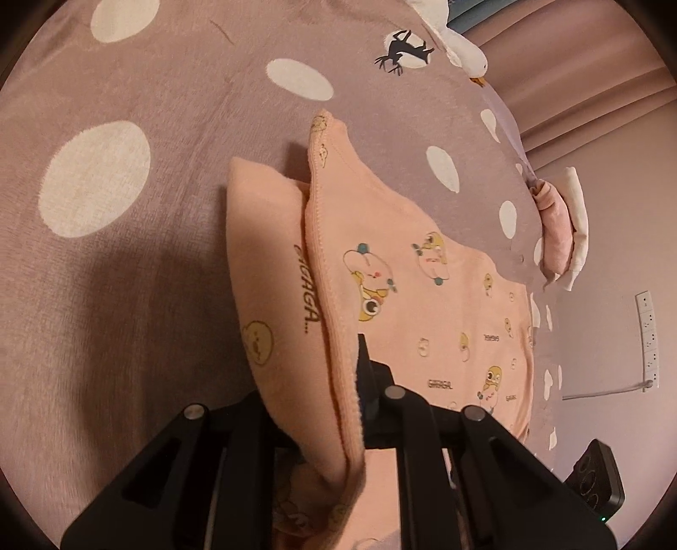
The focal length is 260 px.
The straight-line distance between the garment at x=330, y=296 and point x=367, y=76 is 0.270 meters.
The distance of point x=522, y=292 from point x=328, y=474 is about 0.353 meters.
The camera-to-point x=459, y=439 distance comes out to 0.065 meters.
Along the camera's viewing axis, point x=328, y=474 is 0.064 meters out.
